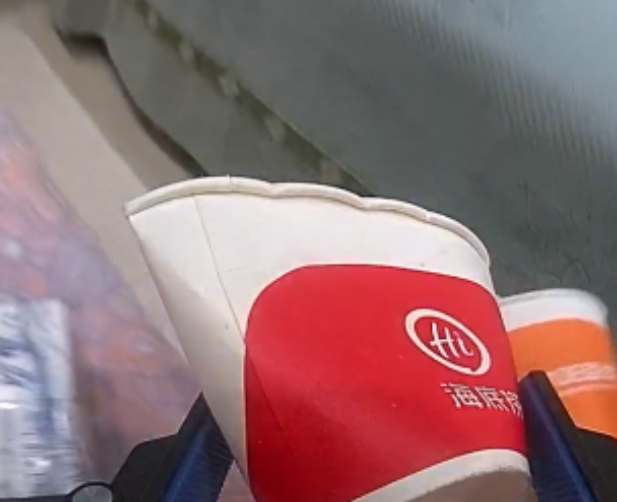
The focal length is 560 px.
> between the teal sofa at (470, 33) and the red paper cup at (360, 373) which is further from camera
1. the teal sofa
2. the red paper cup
1
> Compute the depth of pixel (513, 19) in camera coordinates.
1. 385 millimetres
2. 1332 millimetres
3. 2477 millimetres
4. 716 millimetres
1
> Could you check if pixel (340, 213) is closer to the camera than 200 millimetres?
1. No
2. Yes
2
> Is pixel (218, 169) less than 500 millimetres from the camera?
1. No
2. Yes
1
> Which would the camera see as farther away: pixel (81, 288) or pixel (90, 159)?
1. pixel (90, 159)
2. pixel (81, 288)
1
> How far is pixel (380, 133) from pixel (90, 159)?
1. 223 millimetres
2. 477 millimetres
2
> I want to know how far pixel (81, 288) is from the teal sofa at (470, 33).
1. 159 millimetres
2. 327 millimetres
2
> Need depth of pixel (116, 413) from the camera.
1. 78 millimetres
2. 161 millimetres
2
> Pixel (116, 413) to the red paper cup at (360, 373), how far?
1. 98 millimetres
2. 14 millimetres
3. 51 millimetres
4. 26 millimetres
1
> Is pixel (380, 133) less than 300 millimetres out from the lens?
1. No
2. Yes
1
